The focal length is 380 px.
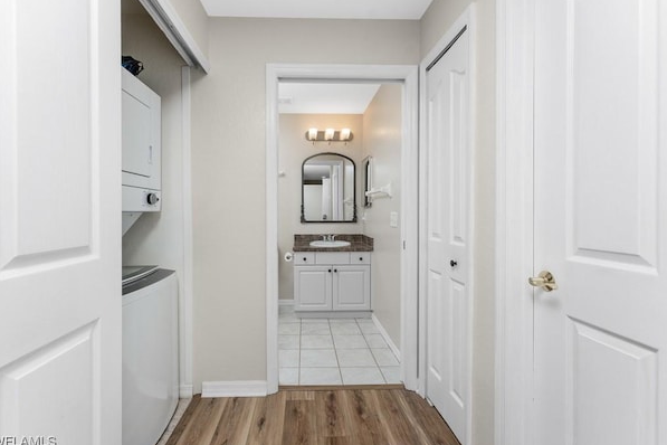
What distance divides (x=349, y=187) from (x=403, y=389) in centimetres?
282

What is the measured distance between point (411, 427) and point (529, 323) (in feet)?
3.49

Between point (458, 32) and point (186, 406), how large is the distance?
2.59 metres

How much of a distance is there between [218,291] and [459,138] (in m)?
1.73

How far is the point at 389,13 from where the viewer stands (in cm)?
242

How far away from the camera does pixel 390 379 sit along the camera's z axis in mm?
2729

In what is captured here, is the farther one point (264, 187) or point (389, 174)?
point (389, 174)

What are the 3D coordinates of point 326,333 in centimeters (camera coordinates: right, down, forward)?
(-7, 109, 379)

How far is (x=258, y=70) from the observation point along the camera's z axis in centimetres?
247

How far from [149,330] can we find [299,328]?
2.24 metres

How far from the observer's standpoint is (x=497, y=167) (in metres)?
1.50

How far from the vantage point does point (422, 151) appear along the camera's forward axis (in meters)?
2.43

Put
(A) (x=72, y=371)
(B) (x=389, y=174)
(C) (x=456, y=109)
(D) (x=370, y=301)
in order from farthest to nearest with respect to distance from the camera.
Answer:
(D) (x=370, y=301), (B) (x=389, y=174), (C) (x=456, y=109), (A) (x=72, y=371)

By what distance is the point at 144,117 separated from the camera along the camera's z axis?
207cm

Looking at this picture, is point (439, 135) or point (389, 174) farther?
point (389, 174)

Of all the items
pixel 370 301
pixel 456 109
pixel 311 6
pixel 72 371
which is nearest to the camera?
pixel 72 371

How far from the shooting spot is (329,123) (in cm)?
490

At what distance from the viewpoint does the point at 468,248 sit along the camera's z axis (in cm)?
178

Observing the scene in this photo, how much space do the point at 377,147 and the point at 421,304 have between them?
2020 millimetres

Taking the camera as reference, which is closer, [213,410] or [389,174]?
[213,410]

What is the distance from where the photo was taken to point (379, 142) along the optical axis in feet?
12.8

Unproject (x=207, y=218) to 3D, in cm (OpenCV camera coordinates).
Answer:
(-81, -3, 248)

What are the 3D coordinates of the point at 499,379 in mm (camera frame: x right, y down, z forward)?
(650, 612, 1507)
